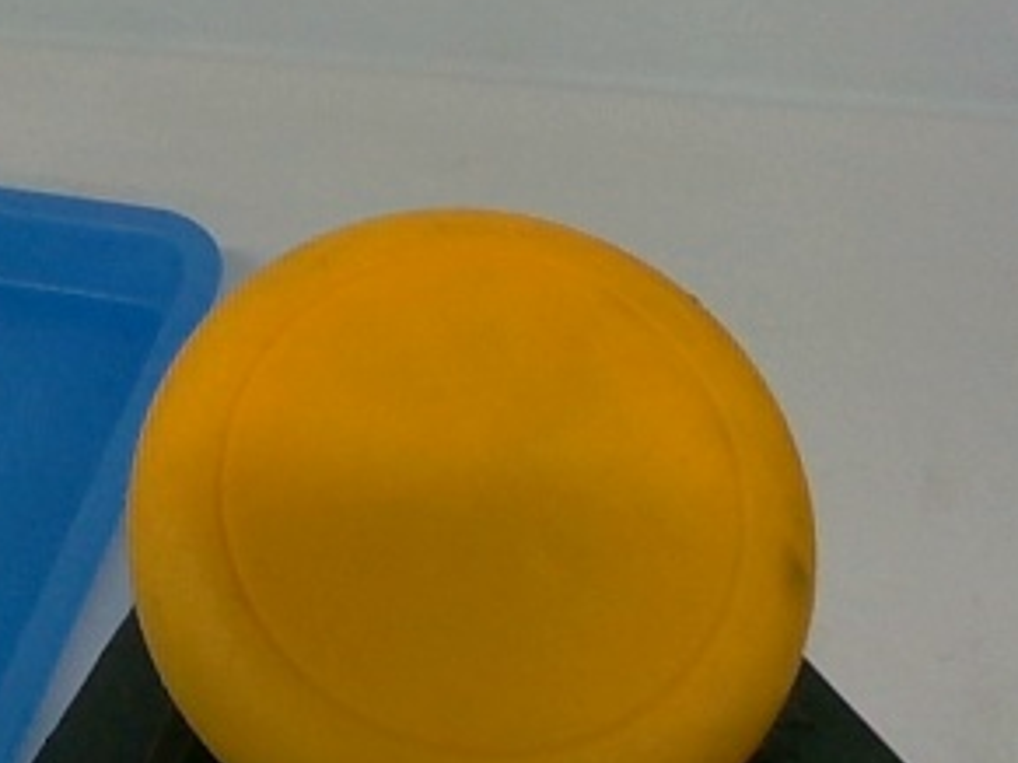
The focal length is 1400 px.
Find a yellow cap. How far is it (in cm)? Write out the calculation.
Location: (474, 509)
Edges: (131, 544), (813, 544)
Apparent span = 813 - 131 = 682 px
Actual span: about 3.6 cm
Distance = focal length * actual span / apparent span = 1400 * 3.6 / 682 = 7.4 cm
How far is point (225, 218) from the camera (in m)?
0.561
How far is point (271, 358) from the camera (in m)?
0.077
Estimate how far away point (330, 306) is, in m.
0.078
